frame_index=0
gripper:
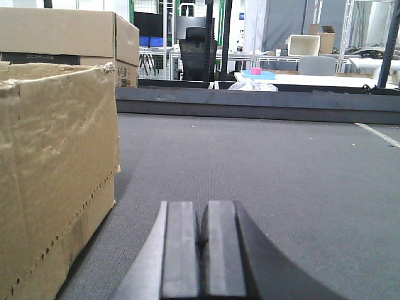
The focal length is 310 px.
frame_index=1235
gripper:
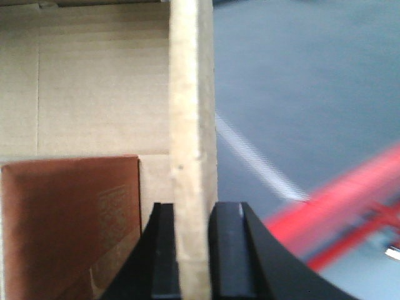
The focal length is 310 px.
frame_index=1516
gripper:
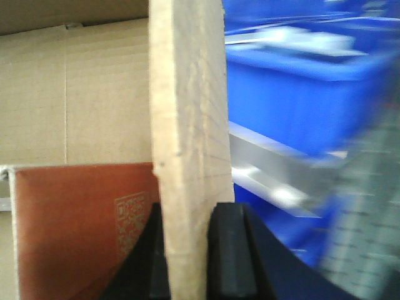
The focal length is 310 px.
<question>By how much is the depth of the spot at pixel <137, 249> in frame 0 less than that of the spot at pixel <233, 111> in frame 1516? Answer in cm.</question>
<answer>16.6 cm</answer>
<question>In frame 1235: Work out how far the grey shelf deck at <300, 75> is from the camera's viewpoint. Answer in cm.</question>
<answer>75.5 cm</answer>
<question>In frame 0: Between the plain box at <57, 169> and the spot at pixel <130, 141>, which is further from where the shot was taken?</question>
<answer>the spot at pixel <130, 141></answer>
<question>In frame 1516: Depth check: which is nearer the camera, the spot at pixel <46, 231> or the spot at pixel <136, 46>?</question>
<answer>the spot at pixel <46, 231></answer>
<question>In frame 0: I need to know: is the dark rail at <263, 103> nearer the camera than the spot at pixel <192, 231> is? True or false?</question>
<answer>false</answer>
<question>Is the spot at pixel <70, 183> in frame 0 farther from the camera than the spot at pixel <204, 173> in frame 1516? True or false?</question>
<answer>true</answer>
